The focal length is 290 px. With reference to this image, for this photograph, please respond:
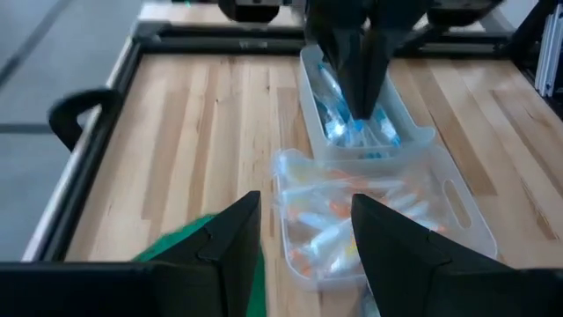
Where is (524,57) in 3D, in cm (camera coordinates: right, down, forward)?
(48.0, -20.6, 56.1)

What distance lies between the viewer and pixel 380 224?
80 millimetres

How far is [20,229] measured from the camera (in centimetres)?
119.1

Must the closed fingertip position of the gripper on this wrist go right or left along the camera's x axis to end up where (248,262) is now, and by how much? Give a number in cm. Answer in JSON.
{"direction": "left", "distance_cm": 2.0}

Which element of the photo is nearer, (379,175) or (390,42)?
(390,42)

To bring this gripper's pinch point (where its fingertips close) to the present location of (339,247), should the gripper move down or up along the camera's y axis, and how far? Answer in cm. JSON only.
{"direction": "down", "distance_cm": 5.5}

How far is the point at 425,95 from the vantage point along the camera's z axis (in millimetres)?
502

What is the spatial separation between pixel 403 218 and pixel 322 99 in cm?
34.0

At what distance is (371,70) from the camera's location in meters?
0.180

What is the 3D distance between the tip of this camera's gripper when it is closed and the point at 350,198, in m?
0.194

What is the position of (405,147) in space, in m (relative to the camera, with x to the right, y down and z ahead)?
(0.141, -0.016, 0.327)

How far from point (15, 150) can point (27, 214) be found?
421 mm

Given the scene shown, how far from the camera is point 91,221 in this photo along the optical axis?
33.5 centimetres

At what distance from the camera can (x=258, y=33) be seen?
22.21 inches

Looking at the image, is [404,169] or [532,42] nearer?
[404,169]

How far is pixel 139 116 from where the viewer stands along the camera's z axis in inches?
17.13

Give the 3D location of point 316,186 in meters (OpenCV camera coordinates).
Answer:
(0.033, 0.025, 0.286)

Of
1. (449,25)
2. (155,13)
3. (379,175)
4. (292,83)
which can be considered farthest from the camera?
(155,13)

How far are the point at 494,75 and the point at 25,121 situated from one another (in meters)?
2.062

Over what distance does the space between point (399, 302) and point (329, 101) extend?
348 mm

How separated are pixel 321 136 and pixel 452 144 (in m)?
0.237

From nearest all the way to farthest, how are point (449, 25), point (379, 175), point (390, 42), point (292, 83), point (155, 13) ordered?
point (390, 42) < point (449, 25) < point (379, 175) < point (292, 83) < point (155, 13)

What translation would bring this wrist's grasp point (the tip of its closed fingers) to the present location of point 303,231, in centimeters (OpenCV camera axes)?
(0.9, 4.6, 15.7)

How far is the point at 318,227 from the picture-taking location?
0.875 ft

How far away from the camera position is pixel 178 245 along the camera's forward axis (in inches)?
2.57

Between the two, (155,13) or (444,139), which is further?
(155,13)

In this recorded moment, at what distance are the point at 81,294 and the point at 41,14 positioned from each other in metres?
3.010
